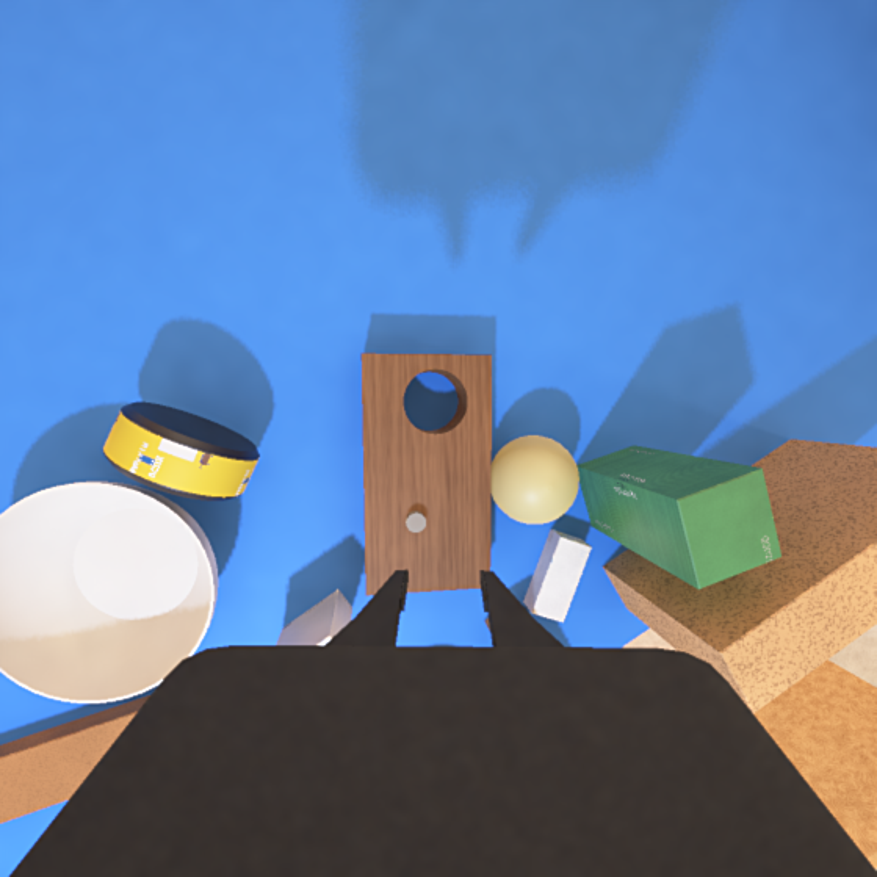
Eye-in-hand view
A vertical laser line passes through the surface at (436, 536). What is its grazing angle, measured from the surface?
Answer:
90°
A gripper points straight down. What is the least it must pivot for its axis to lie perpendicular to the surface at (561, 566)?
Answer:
1°
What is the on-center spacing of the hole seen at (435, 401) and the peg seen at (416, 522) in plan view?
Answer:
8.7 cm
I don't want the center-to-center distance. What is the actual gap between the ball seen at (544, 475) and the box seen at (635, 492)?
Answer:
1.5 cm
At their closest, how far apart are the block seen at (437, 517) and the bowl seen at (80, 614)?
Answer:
9.7 cm
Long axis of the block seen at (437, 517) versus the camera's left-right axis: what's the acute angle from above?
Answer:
90°
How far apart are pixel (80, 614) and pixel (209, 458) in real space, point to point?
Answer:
17.6 cm
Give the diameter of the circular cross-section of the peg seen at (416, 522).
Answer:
1.4 cm
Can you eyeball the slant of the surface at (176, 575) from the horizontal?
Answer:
0°
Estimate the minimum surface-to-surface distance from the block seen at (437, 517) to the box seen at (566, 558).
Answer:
4.7 cm
